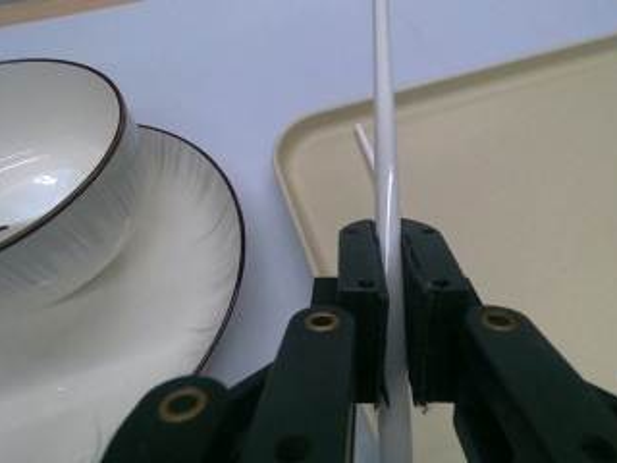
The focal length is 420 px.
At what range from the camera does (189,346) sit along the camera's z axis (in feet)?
0.570

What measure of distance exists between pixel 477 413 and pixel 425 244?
0.117 feet

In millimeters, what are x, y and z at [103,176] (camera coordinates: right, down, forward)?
(-71, -19, 151)

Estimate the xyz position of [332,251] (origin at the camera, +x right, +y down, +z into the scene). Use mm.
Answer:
(12, 10, 202)

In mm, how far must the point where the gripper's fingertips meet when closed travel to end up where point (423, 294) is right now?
37

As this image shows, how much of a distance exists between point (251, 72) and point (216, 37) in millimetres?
58

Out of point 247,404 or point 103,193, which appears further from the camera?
point 103,193

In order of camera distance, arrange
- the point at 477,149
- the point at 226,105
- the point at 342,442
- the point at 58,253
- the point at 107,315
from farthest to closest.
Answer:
1. the point at 226,105
2. the point at 477,149
3. the point at 107,315
4. the point at 58,253
5. the point at 342,442

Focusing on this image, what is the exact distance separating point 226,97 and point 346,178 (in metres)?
0.109

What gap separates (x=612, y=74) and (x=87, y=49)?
0.377m

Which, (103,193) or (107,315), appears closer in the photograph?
(103,193)

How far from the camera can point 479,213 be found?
207mm

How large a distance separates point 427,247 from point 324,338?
0.115 ft

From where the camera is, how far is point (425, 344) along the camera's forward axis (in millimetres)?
75

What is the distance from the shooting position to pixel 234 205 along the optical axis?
0.188 meters

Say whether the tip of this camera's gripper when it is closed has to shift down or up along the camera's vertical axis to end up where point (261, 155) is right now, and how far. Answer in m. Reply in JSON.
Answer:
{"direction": "up", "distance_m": 0.052}

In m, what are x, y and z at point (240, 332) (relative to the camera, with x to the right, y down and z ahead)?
(-0.030, 0.044, 0.186)

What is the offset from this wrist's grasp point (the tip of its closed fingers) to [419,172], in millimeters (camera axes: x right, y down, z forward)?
(42, -40, 114)

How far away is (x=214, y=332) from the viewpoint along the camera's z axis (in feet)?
0.542

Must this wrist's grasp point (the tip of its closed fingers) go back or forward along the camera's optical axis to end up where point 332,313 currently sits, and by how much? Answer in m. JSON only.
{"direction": "back", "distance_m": 0.040}

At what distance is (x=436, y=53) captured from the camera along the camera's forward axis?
0.291 m

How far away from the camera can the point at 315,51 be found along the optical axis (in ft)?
0.999

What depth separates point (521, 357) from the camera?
5.9cm

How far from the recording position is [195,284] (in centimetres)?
19.3

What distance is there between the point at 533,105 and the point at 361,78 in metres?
0.111

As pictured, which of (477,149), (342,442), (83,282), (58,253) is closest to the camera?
(342,442)

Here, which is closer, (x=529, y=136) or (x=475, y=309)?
(x=475, y=309)
